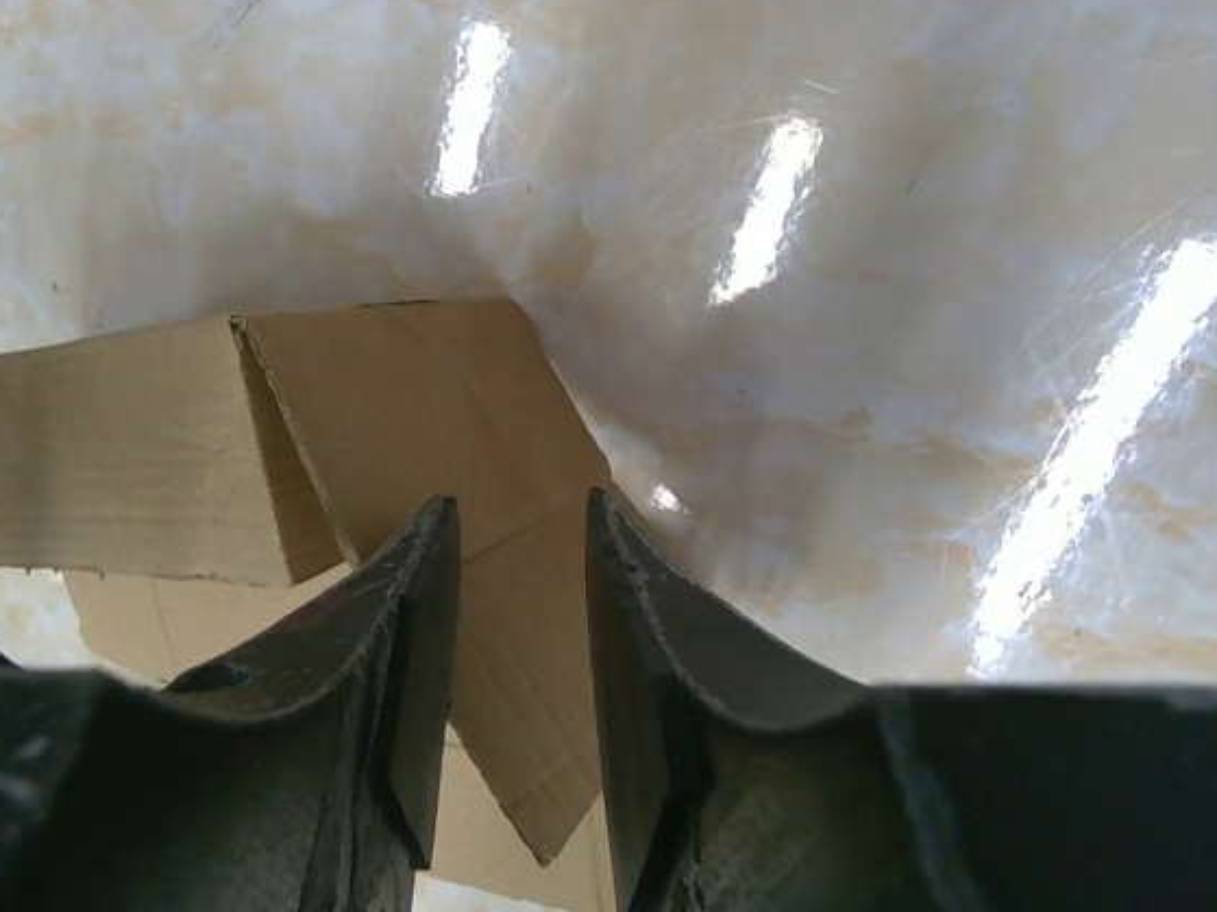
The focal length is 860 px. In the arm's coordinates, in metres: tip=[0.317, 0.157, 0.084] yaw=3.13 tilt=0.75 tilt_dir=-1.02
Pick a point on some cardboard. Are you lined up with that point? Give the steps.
Cardboard: at (255, 449)
Going straight down, the gripper lands at: (654, 412)
Error right in the image ≈ -0.041 m
Error up in the image ≈ 0.011 m, after correcting for the viewing angle (in raw pixels, the point is below the landing spot)
Image right, in the arm's axes = (cos(yaw), sin(yaw)) = (cos(3.13), sin(3.13)) = (-1.000, 0.012)
Image up, in the arm's axes = (-sin(yaw), cos(yaw)) = (-0.012, -1.000)
Move = error right · image right + error up · image up = -0.041 · (-1.000, 0.012) + 0.011 · (-0.012, -1.000) = (0.041, -0.011) m
Target = tip + move = (0.317, 0.157) + (0.041, -0.011) = (0.358, 0.146) m
Length of the move = √(0.041² + (-0.011)²) = 0.042 m
Lined up (within 0.02 m)? 0.042 ≥ 0.02, so no
